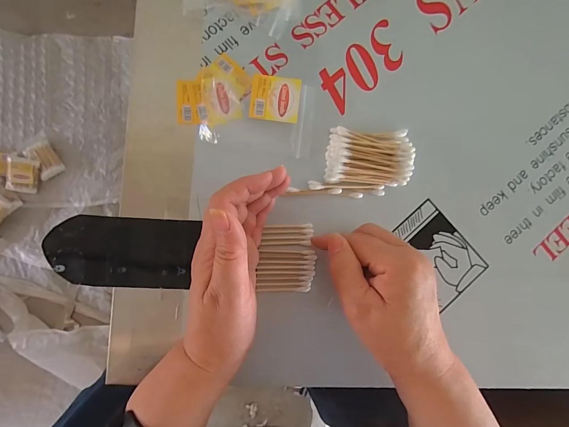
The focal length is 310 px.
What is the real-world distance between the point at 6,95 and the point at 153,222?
27.66 inches

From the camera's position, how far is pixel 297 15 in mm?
292

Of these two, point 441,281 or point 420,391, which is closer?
point 420,391

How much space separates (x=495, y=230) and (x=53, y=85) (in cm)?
87.6

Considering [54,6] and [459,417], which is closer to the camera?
[459,417]

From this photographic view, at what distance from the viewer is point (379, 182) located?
0.946ft

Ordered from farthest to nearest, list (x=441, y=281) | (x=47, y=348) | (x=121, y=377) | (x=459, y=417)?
(x=47, y=348) → (x=441, y=281) → (x=121, y=377) → (x=459, y=417)

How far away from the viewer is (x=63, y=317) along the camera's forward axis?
0.679 metres

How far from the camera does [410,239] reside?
0.297m

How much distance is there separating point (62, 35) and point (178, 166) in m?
0.690

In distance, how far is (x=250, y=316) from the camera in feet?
0.679

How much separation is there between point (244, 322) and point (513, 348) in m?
0.271

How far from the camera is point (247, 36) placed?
290 mm

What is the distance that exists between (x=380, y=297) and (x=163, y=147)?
0.217 meters

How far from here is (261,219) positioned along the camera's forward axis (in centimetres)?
27.0

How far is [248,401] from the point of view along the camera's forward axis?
0.712m

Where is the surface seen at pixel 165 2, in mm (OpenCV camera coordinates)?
(-106, -188, 278)

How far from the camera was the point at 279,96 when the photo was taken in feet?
0.917

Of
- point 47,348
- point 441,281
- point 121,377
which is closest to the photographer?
point 121,377

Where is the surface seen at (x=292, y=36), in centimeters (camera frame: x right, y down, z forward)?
(0.7, -16.6, 29.3)

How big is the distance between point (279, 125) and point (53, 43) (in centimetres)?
72.9

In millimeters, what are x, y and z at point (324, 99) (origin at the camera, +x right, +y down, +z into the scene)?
(37, -107, 294)

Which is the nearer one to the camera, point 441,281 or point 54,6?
point 441,281
